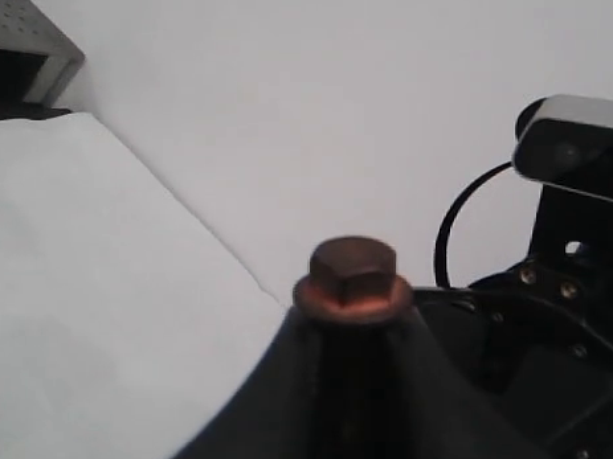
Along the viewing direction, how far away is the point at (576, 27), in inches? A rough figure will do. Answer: Close to 25 inches.
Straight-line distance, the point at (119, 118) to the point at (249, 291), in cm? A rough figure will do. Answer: It's about 27 centimeters.
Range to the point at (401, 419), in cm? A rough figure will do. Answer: Around 8 centimeters.
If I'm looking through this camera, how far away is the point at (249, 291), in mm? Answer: Its depth is about 759 millimeters.
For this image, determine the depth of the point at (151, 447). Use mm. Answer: It's about 500 millimeters away.
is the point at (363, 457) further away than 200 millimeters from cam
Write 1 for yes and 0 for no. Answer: 0
